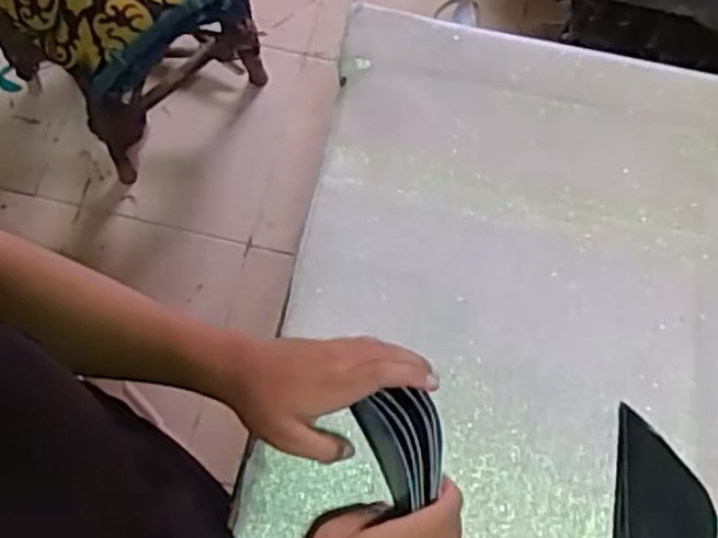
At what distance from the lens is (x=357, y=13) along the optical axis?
696 mm

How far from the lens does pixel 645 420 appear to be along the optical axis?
59.7 cm

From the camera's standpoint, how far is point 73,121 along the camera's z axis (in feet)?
4.966

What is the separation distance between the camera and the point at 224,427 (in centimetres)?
115.9

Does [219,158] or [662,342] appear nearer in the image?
[662,342]

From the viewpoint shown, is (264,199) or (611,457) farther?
(264,199)

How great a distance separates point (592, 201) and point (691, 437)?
201 mm

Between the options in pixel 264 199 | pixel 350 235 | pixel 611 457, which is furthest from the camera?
pixel 264 199

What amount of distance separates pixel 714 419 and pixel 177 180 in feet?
3.611

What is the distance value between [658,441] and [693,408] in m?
0.038

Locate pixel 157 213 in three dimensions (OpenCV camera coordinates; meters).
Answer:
(-0.374, -0.104, 1.472)

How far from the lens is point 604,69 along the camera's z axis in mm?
680

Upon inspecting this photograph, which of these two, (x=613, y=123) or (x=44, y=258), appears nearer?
(x=44, y=258)

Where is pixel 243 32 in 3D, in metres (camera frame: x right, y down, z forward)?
(-0.190, -0.391, 1.299)

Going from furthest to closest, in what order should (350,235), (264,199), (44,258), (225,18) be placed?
(264,199) > (225,18) > (350,235) > (44,258)

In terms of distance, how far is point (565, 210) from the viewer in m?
0.655

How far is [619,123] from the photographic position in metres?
0.671

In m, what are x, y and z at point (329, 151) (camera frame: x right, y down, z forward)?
(-0.025, -0.100, 0.670)

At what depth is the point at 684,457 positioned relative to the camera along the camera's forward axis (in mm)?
586

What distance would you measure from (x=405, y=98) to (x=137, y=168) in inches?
36.29

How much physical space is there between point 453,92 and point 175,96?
0.991 metres

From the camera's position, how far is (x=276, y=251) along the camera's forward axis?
1.417 metres

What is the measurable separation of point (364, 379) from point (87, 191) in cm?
110.0
